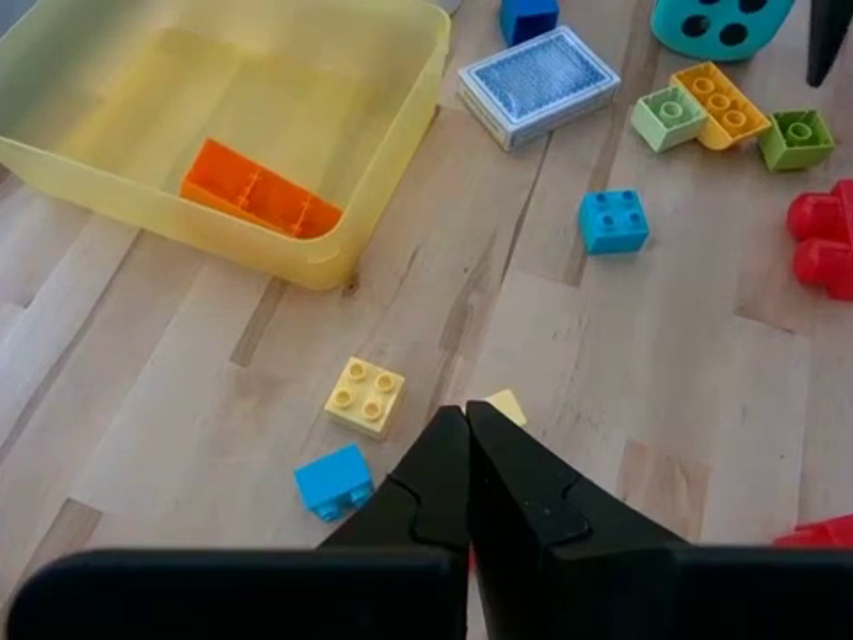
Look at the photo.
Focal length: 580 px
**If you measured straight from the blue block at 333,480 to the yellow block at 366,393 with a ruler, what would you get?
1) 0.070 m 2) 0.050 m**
2

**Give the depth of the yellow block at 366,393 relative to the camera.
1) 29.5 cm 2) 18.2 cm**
1

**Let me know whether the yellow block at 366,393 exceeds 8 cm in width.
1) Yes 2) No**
2

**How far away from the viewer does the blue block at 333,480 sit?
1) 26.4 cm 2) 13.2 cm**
1

